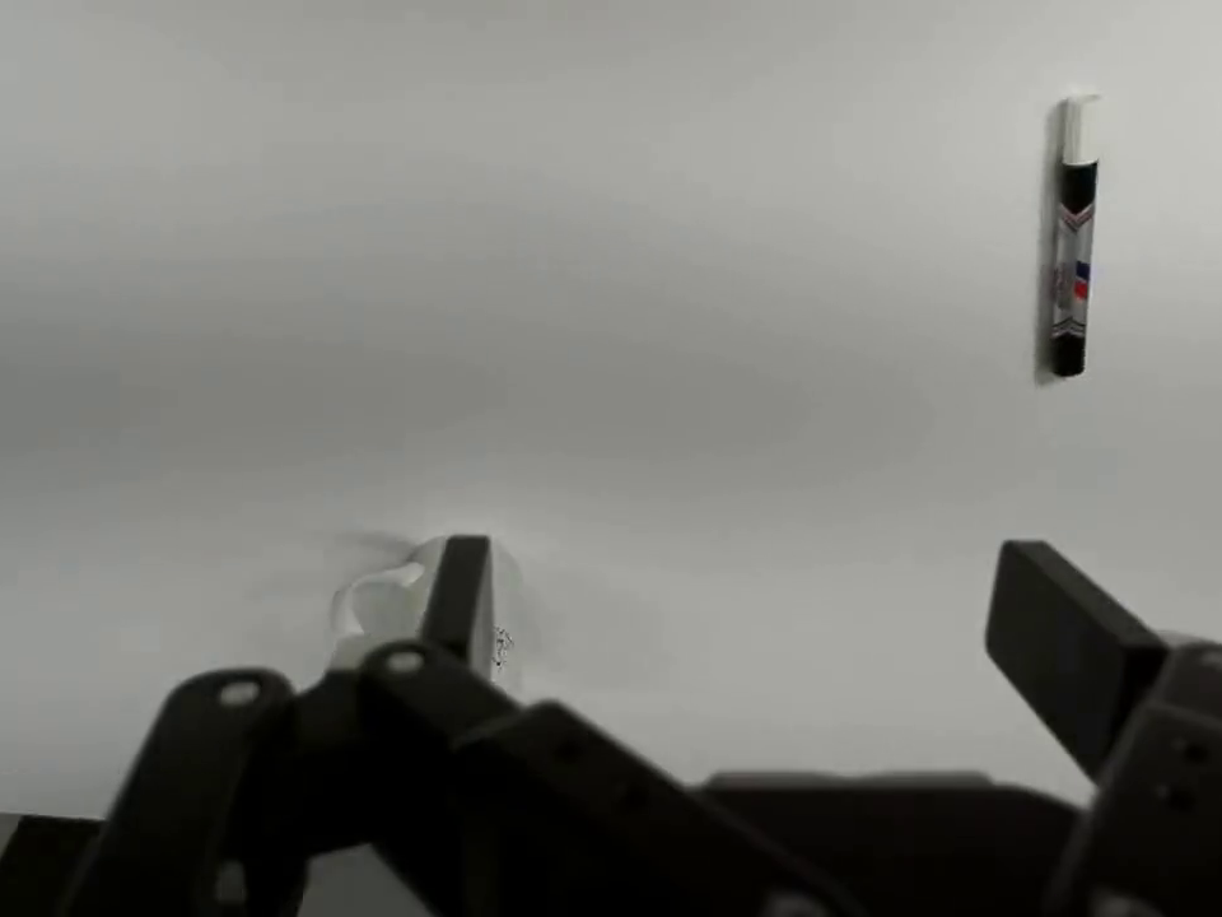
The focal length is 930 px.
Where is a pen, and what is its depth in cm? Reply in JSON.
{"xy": [1080, 154], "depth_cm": 42.8}
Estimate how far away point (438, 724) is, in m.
0.103
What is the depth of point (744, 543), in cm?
57.8
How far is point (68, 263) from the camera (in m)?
0.470
